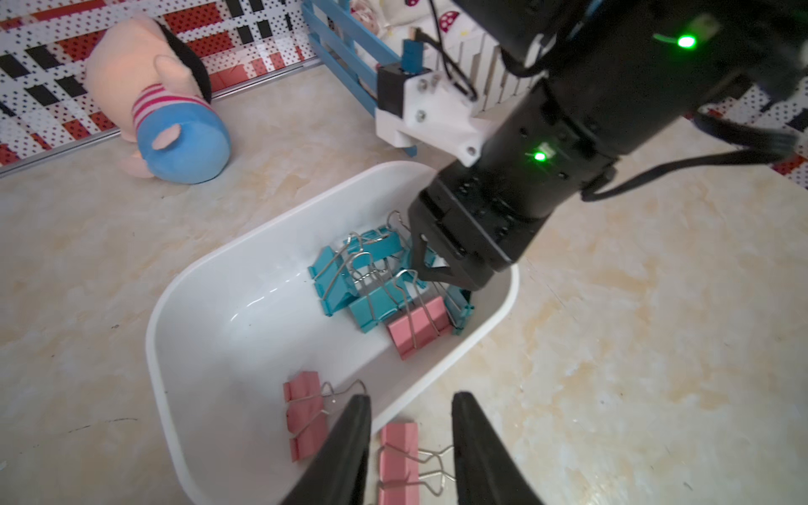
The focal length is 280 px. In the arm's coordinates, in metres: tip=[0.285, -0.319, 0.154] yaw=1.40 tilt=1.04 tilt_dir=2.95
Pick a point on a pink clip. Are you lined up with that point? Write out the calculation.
Pink clip: pixel (304, 413)
Where the gripper would land, going straight down: (404, 428)
Error right in the picture: about -0.074 m
Error up in the picture: about 0.010 m
Picture right, in the arm's axes = (cos(yaw), sin(yaw)) = (cos(1.40), sin(1.40)) = (0.170, 0.985)
Picture up, in the arm's axes = (-sin(yaw), cos(yaw)) = (-0.985, 0.170)
Move = error right * picture right + error up * picture up = -0.074 * (0.170, 0.985) + 0.010 * (-0.985, 0.170) = (-0.022, -0.071) m
New position = tip + move = (0.285, -0.319) + (-0.022, -0.071) = (0.263, -0.390) m
Distance to move = sqrt((-0.022)^2 + (-0.071)^2) = 0.074 m
Lined up (within 0.02 m)? 0.074 >= 0.02, so no
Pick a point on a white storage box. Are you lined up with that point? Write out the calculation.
White storage box: pixel (240, 325)
Where the gripper would land, going straight down: (404, 428)
Error right in the picture: about -0.144 m
Error up in the picture: about 0.074 m
Picture right, in the arm's axes = (cos(yaw), sin(yaw)) = (cos(1.40), sin(1.40)) = (0.170, 0.985)
Picture up, in the arm's axes = (-sin(yaw), cos(yaw)) = (-0.985, 0.170)
Move = error right * picture right + error up * picture up = -0.144 * (0.170, 0.985) + 0.074 * (-0.985, 0.170) = (-0.097, -0.129) m
New position = tip + move = (0.285, -0.319) + (-0.097, -0.129) = (0.188, -0.448) m
Distance to move = sqrt((-0.097)^2 + (-0.129)^2) = 0.161 m
Lined up (within 0.02 m)? 0.161 >= 0.02, so no
